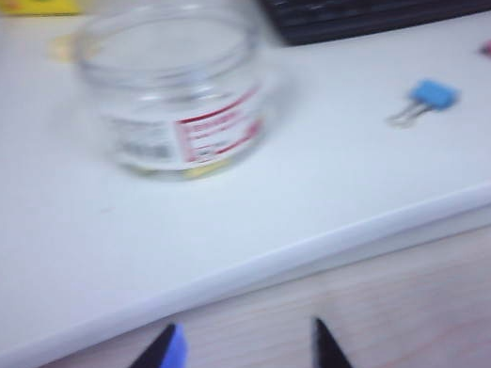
> Should the end effector go left or right so it's aligned with the box at [173, 91]?
Left.
> Distance from the jaw tips to the box at [173, 91] along the approach axis? (Unit: mm)
~132 mm.
> What up/down adjustment of the end effector, in its own frame, centers it on the box at [173, 91]? (Unit: mm)
9 mm up.
